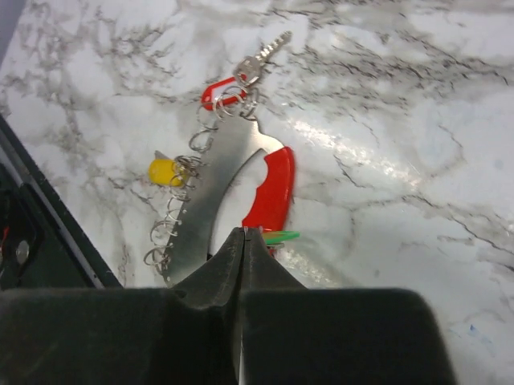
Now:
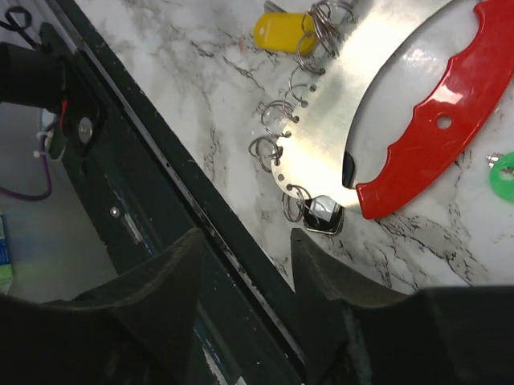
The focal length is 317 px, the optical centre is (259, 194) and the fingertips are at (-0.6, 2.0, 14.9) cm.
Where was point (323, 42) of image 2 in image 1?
[187, 179]
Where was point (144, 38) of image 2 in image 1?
[75, 175]
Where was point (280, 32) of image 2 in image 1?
[163, 172]
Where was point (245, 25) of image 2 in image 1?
[144, 166]
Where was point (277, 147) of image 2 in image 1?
[164, 255]
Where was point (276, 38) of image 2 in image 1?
[162, 175]
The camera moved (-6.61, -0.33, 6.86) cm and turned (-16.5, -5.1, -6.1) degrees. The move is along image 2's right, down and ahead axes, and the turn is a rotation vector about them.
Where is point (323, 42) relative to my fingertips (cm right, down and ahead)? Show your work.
Match in image 1: (187, 179)
Lens distortion: small
Corrected for the turn = (187, 179) rotated by (16.5, 5.1, 6.1) degrees = (220, 78)
Disparity in x = 220 - 323 = -103 px
Pixels from centre = 220 - 259 = -39 px
Depth = (focal length * move right - pixels from centre * move ahead) / disparity = (317 * (-6.61) - (-39) * 6.86) / (-103) = (-2095.37 - (-267.54)) / (-103) = -1827.83 / (-103) = 17.7 cm
Right of the camera = (x - centre x) * depth / focal length = (323 - 259) * 17.7 / 317 = 3.6 cm
Down from the camera = (y - centre y) * depth / focal length = (42 - 194) * 17.7 / 317 = -8.5 cm
Offset = (right, down, depth) - fingertips = (3.6, -8.5, 17.7) - (-0.6, 2.0, 14.9) = (4.2, -10.5, 2.8) cm
Between the fingers? no
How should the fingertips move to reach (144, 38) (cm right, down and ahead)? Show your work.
Match in image 1: (75, 175)
Lens distortion: small
Corrected for the turn = (75, 175) rotated by (16.5, 5.1, 6.1) degrees = (108, 63)
Disparity in x = 108 - 144 = -36 px
Pixels from centre = 108 - 259 = -151 px
Depth = (focal length * move right - pixels from centre * move ahead) / disparity = (317 * (-6.61) - (-151) * 6.86) / (-36) = (-2095.37 - (-1035.86)) / (-36) = -1059.51 / (-36) = 29.4 cm
Right of the camera = (x - centre x) * depth / focal length = (144 - 259) * 29.4 / 317 = -10.7 cm
Down from the camera = (y - centre y) * depth / focal length = (38 - 194) * 29.4 / 317 = -14.5 cm
Offset = (right, down, depth) - fingertips = (-10.7, -14.5, 29.4) - (-0.6, 2.0, 14.9) = (-10.1, -16.5, 14.5) cm
Between the fingers? no
